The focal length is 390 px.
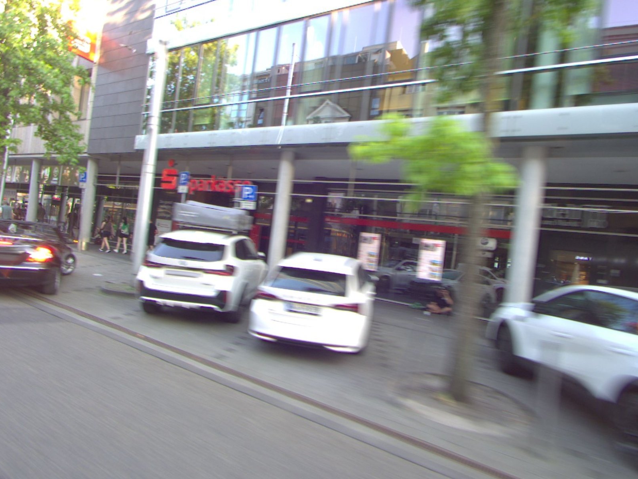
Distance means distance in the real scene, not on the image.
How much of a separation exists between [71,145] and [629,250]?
660 inches

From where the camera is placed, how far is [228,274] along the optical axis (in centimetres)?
686

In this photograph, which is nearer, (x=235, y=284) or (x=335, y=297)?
(x=335, y=297)

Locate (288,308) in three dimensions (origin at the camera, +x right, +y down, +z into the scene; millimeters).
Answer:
(-425, 919, 5432)

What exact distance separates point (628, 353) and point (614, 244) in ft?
24.0

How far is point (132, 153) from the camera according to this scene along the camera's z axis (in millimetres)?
14894

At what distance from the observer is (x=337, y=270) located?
5.82 m

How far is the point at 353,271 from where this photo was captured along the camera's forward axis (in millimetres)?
6160

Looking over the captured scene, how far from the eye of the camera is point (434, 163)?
4.90m

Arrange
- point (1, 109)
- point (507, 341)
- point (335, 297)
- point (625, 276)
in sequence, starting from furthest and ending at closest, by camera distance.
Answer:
point (1, 109)
point (625, 276)
point (507, 341)
point (335, 297)

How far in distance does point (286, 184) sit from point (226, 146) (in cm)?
235

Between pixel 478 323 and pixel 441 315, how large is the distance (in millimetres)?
6821

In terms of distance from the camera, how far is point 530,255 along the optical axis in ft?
26.3

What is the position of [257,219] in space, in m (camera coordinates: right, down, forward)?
(-2.76, -0.87, 17.73)

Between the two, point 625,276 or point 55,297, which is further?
point 625,276

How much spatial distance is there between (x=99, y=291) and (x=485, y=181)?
27.7ft

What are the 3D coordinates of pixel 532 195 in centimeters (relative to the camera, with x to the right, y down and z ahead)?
(434, -86, 805)

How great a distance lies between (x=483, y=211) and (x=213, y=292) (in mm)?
4425

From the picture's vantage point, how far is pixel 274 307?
559 cm

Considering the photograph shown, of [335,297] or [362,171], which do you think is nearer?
[335,297]

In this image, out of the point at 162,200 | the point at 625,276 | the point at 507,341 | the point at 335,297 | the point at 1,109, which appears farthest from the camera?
the point at 162,200

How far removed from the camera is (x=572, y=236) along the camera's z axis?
10236 millimetres

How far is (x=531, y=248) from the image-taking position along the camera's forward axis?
26.3ft
